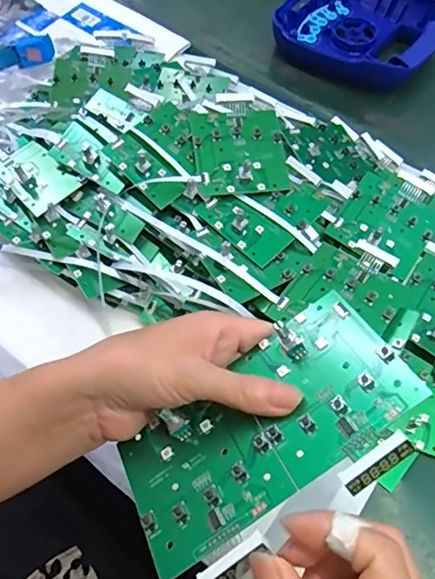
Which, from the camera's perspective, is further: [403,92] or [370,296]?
[403,92]

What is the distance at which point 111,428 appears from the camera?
267mm

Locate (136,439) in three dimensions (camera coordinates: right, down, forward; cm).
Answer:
(-4.5, 8.4, 28.2)

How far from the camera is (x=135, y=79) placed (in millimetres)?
528

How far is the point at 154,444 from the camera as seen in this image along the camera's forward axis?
0.902 ft

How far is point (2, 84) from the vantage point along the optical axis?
563 mm

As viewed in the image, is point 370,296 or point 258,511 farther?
point 370,296

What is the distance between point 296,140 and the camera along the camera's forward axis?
47.3 cm

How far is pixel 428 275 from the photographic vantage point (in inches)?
15.99

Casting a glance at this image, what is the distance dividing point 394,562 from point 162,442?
0.419ft

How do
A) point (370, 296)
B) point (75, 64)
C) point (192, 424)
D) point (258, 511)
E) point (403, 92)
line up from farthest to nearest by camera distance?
point (403, 92) → point (75, 64) → point (370, 296) → point (192, 424) → point (258, 511)

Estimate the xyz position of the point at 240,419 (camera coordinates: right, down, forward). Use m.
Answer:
(0.012, 0.068, 0.264)

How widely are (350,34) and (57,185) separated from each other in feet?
1.365

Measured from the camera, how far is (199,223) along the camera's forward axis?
0.404m

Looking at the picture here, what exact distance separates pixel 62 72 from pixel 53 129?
7.2cm

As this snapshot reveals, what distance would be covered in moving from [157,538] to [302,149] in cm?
35.3

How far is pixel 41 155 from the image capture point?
44.5 centimetres

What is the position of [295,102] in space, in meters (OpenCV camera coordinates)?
(0.090, -0.216, 0.577)

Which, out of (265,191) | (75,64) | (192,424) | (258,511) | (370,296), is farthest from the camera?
(75,64)

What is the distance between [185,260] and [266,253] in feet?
0.222

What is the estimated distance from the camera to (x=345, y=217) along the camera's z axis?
1.397 feet

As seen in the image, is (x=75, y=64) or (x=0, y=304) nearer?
(x=0, y=304)

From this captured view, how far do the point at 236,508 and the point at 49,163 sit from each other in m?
0.336
